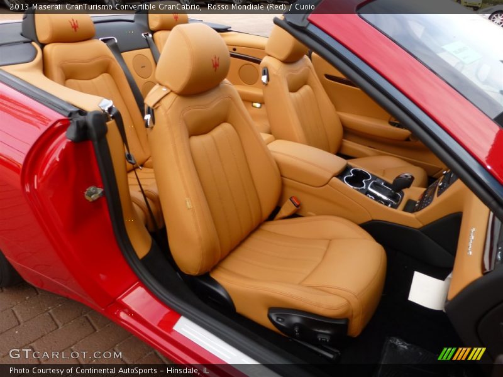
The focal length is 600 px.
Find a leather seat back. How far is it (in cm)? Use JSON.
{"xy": [205, 153], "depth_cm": 204.3}
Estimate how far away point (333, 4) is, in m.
1.582
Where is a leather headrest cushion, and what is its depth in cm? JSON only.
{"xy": [193, 60], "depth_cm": 188.2}
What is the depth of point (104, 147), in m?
1.782
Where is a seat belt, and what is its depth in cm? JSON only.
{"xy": [128, 154], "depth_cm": 188.4}
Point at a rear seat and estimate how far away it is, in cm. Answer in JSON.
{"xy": [99, 81], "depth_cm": 265.2}
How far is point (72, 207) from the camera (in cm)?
178.7
